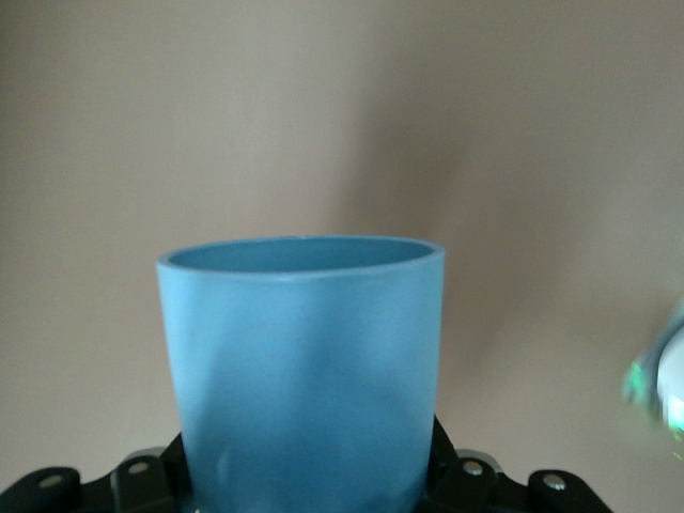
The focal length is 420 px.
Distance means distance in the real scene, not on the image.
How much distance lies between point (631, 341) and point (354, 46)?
1.400 ft

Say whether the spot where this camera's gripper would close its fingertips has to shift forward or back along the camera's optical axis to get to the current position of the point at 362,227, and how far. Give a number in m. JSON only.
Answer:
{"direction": "forward", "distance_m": 0.253}

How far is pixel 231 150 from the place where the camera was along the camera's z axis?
0.394 metres

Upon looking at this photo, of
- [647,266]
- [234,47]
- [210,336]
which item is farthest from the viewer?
[647,266]

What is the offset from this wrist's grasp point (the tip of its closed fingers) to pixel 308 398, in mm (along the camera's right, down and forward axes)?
(2, -31, -69)

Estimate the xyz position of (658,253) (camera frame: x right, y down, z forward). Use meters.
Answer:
(0.330, -0.008, 0.432)

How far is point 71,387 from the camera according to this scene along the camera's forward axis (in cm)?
44.5

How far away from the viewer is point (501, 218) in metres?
0.419

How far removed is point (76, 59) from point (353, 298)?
1.367 ft

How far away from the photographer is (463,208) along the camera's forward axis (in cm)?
41.6

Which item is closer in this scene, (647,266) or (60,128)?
(60,128)

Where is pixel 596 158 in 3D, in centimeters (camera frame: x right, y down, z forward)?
(25.1, -10.2, 41.0)

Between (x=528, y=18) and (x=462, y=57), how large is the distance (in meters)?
0.069

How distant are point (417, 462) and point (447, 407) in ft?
1.244

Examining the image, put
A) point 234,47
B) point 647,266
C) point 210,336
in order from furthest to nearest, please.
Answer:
point 647,266 → point 234,47 → point 210,336

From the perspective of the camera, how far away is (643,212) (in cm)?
42.3

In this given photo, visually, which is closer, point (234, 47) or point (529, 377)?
point (234, 47)

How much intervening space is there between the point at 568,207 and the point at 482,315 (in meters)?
0.140

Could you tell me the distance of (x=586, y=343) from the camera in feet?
1.488

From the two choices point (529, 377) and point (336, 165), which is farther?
point (529, 377)

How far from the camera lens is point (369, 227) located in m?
0.418

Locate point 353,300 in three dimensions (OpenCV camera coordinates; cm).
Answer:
(0.2, 0.9, 9.3)

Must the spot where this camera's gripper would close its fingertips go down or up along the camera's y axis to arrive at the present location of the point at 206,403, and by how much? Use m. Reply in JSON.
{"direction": "up", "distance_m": 0.028}

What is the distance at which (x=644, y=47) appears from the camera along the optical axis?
1.258 feet

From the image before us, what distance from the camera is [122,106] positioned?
380mm

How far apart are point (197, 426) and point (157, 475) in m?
0.018

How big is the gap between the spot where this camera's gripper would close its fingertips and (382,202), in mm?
280
